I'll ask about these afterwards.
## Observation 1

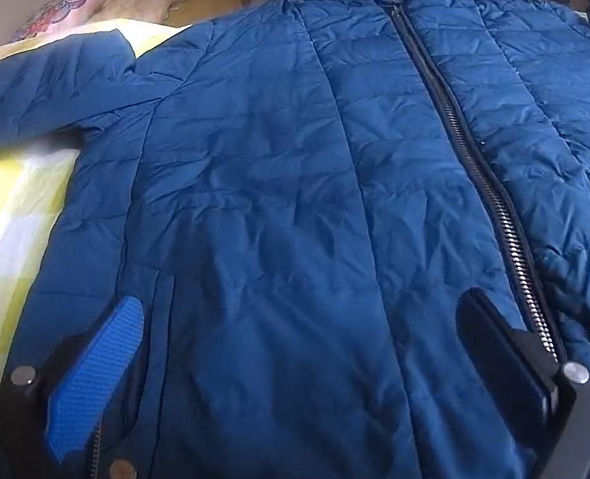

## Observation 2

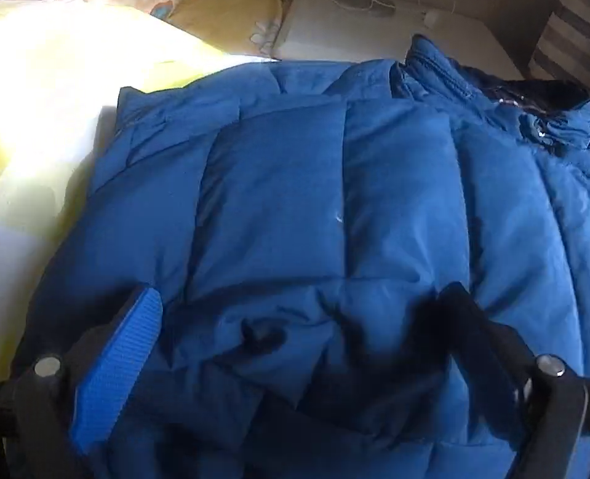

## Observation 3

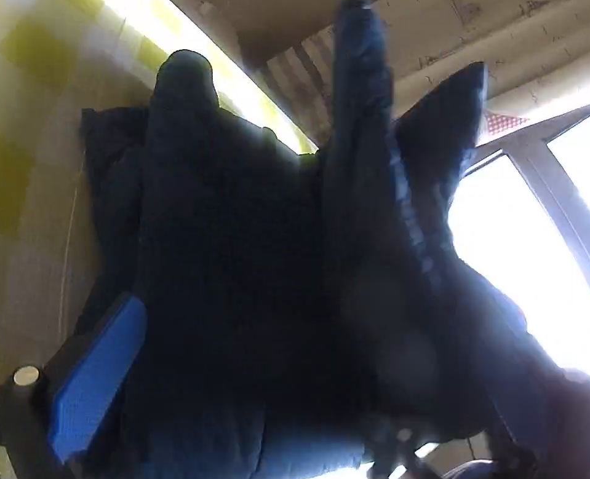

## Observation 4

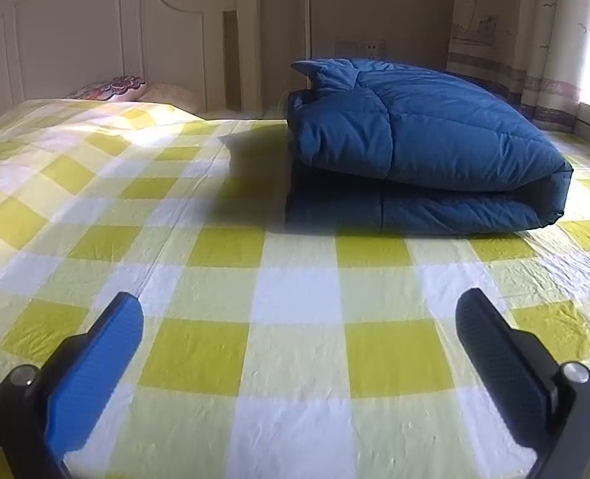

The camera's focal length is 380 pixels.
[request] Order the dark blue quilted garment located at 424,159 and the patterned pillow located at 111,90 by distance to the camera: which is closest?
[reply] The dark blue quilted garment
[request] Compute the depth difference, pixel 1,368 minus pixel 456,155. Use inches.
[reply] Approx. -2.5 inches
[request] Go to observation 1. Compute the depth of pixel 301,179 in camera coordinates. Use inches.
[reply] Approx. 7.9 inches
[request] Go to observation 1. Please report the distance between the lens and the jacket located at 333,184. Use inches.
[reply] Approx. 7.7 inches
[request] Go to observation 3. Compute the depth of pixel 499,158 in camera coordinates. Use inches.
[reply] Approx. 44.8 inches
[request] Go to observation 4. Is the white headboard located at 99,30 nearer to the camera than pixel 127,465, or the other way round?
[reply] Pixel 127,465
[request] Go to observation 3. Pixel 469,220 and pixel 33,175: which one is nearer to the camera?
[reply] Pixel 33,175
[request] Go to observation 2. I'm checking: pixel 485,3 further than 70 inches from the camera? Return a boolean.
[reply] False
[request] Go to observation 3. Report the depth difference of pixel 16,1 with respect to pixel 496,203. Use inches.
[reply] Approx. -36.9 inches
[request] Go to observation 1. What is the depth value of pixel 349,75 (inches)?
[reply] Approx. 10.5 inches
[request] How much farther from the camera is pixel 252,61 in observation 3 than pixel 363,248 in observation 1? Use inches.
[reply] 42.7 inches
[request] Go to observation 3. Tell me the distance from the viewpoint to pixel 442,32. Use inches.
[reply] Approx. 35.7 inches
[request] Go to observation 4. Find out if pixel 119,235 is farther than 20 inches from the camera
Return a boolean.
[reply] False
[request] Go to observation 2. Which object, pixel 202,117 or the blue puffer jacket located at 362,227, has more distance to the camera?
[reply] Pixel 202,117
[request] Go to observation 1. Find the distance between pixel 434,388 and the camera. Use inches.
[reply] Approx. 5.0 inches
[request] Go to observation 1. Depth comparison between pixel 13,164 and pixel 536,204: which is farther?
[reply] Pixel 13,164
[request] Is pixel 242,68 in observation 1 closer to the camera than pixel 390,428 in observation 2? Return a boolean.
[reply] False
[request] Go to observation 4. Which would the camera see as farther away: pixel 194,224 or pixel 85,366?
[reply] Pixel 194,224
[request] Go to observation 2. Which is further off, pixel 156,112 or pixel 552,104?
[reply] Pixel 552,104
